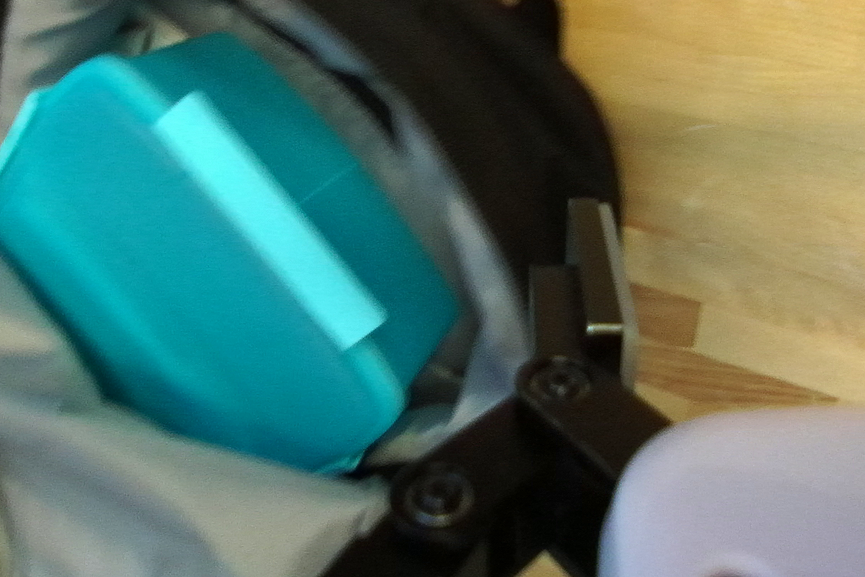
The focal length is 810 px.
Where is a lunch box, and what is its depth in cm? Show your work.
Location: (175, 254)
Opposite edges: (78, 70), (364, 453)
Size in the image = sqrt((364 - 78)^2 + (453 - 70)^2) = 478 px
True size ≈ 17.9 cm
Depth = focal length * true size / size in the image = 810 * 17.9 / 478 = 30.3 cm
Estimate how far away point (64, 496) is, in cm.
32.8
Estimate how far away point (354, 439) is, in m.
0.317
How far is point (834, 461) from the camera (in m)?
0.076
